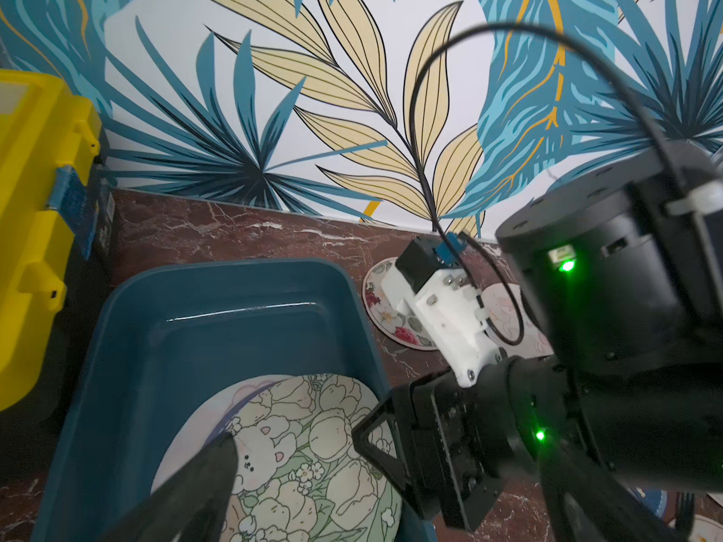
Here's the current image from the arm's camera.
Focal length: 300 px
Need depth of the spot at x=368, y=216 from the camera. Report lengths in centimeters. Maybe 62 cm.
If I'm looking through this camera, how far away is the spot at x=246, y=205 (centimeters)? 59 cm.
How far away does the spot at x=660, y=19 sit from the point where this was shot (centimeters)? 42 cm from the camera.
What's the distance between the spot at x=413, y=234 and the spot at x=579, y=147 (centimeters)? The distance is about 35 cm.
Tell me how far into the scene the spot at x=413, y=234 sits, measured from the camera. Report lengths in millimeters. I'd estimate 604 mm.
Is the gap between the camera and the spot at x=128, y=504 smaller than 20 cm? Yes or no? No
